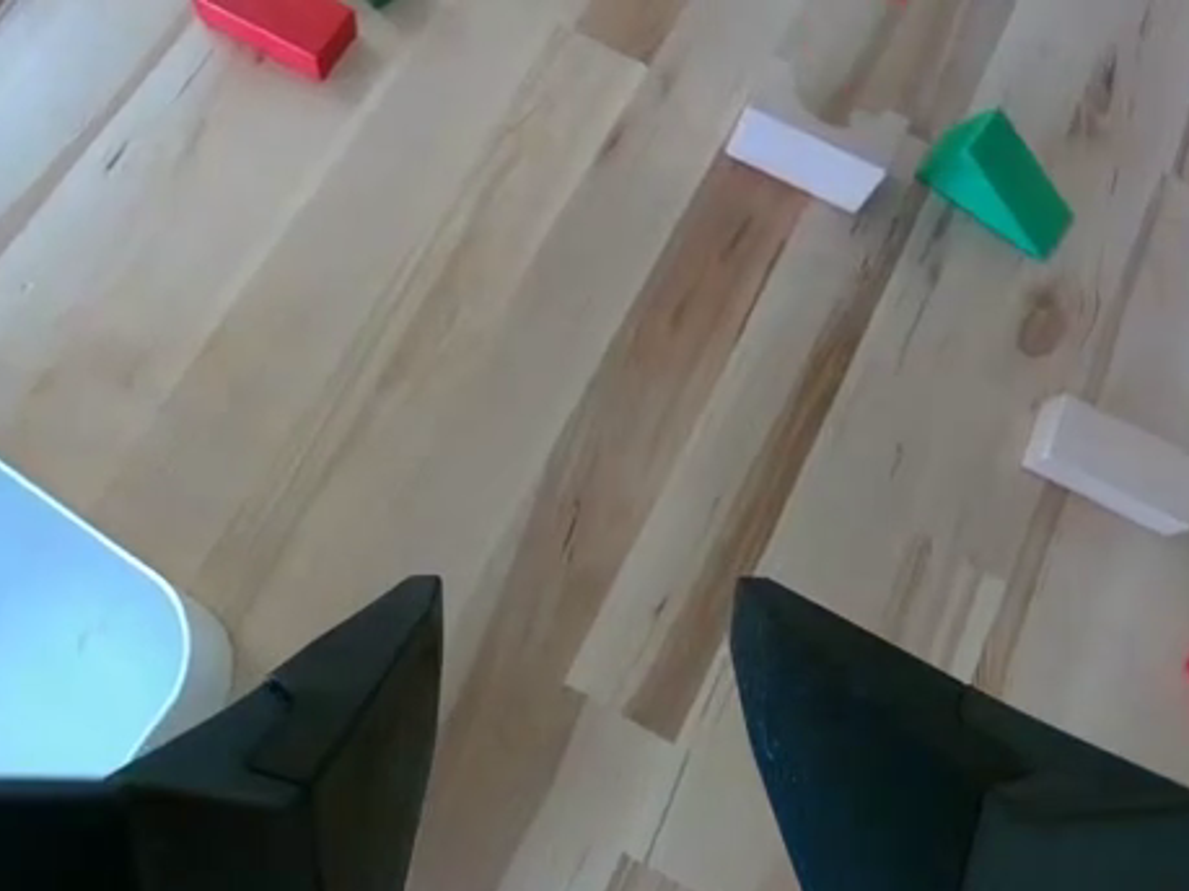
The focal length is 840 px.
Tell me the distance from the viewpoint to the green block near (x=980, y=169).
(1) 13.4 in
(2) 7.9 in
1
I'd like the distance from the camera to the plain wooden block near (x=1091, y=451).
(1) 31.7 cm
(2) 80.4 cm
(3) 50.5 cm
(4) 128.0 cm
1
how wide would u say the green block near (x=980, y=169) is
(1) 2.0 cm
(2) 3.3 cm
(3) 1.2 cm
2
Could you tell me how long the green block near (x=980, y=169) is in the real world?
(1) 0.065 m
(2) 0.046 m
1
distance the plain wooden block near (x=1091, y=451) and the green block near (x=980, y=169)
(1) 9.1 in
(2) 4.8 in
2
